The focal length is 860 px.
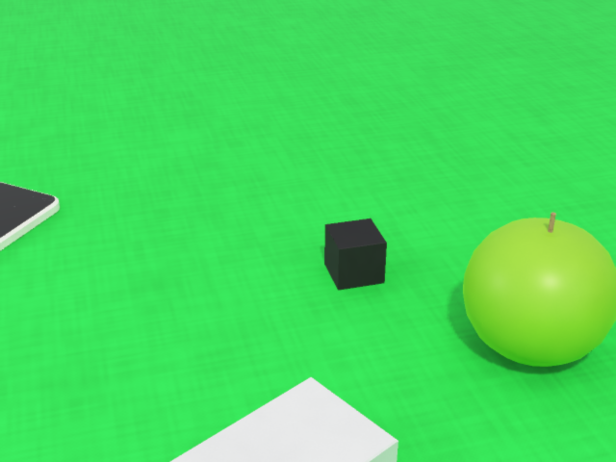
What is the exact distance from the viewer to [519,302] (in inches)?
16.14

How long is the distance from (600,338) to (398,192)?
0.721 feet

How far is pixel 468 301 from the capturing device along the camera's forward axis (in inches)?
17.26

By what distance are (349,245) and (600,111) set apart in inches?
13.81

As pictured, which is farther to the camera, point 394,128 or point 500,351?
point 394,128

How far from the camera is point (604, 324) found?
1.369ft

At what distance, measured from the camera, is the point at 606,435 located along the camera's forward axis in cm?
40.5

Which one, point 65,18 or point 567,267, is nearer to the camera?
point 567,267

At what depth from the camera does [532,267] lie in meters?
0.41

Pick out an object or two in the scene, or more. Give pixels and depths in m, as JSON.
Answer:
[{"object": "block", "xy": [354, 253], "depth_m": 0.496}]

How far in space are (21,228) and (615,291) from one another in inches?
14.31

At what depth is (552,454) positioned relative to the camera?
395 millimetres

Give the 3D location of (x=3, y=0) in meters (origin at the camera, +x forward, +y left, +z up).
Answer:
(1.016, 0.362, 0.274)

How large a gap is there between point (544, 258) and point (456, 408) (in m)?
0.09

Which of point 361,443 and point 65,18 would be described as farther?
point 65,18

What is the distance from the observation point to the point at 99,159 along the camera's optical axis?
65.5 centimetres

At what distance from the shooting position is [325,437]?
372 mm

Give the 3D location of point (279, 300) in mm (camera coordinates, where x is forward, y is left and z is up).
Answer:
(498, 17, -41)
